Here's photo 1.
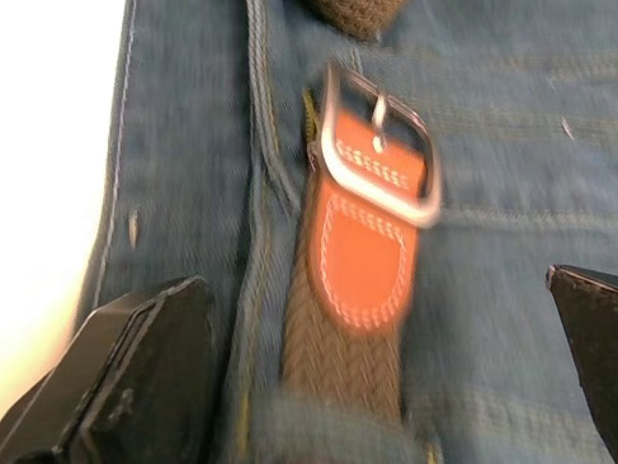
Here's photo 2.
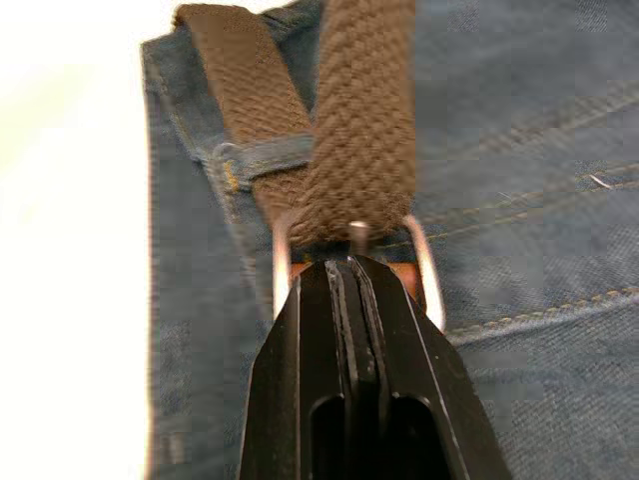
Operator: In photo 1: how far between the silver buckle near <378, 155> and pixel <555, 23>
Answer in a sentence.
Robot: The distance is about 12.5 centimetres.
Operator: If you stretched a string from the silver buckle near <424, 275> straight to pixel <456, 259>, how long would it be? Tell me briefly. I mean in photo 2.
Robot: Best guess: 2.8 centimetres.
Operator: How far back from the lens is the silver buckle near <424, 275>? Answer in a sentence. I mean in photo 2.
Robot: The depth is 8.9 centimetres.
